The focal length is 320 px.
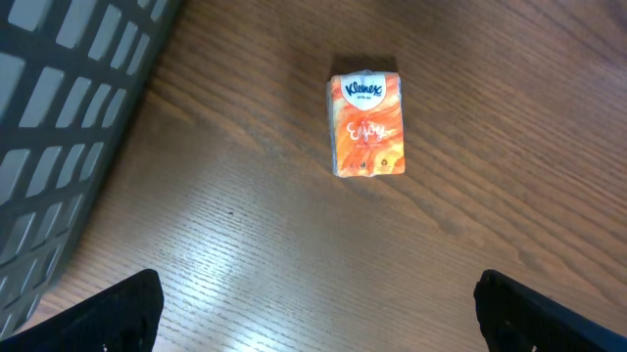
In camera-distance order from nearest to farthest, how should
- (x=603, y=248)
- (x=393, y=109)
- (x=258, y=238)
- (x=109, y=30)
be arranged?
(x=109, y=30) < (x=393, y=109) < (x=258, y=238) < (x=603, y=248)

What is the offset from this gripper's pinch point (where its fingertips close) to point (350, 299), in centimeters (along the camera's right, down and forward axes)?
(3.0, 7.3, 17.9)

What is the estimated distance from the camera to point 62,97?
13.9cm

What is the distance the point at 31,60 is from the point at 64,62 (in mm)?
18

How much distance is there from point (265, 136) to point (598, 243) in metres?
0.315

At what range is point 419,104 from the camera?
26.3 cm

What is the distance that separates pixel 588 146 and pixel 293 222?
0.268 metres

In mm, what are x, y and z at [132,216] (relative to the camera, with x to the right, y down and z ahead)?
(-147, 32, 253)

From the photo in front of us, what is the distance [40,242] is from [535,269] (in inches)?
14.72

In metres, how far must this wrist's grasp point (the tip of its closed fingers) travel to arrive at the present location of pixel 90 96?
0.151

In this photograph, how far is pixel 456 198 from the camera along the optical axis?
27.3cm

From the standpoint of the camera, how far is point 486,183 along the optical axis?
0.900ft

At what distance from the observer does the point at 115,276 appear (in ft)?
0.842

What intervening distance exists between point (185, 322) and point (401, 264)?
0.189 metres

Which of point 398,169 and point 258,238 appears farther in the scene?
point 258,238

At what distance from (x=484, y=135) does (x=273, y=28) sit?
0.195m

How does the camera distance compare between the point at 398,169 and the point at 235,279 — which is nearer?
the point at 398,169

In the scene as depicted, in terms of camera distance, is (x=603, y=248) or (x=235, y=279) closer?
(x=235, y=279)

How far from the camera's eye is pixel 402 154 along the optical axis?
23.9cm

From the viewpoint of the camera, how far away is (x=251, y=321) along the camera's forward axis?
270 millimetres

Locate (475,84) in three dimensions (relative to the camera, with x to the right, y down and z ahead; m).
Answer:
(0.133, -0.078, 0.265)

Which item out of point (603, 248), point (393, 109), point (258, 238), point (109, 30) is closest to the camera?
point (109, 30)

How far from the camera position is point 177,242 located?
0.847 ft

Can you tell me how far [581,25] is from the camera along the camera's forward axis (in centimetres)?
26.8

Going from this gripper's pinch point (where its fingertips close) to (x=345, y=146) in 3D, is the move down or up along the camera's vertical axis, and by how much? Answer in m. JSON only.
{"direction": "up", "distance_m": 0.056}

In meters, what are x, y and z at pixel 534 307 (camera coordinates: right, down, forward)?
(0.048, 0.029, 0.069)

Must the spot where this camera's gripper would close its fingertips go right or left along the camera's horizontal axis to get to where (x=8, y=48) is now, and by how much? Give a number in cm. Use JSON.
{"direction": "left", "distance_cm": 9.9}
